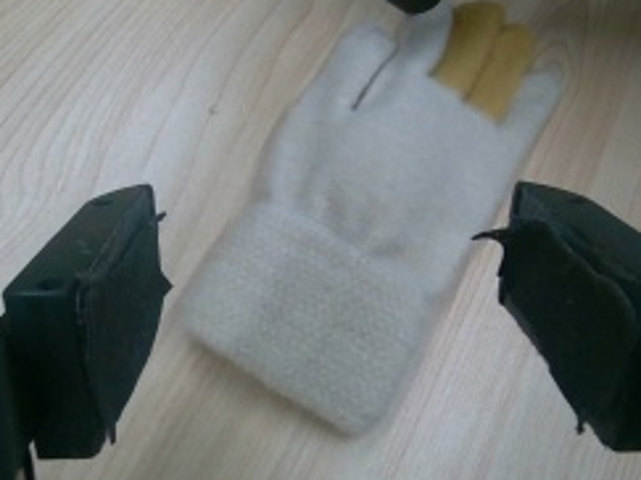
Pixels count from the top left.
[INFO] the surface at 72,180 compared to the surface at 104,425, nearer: the surface at 104,425
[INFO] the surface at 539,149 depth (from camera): 254 mm
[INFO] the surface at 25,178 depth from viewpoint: 205 mm
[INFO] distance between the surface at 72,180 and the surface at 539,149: 194 mm
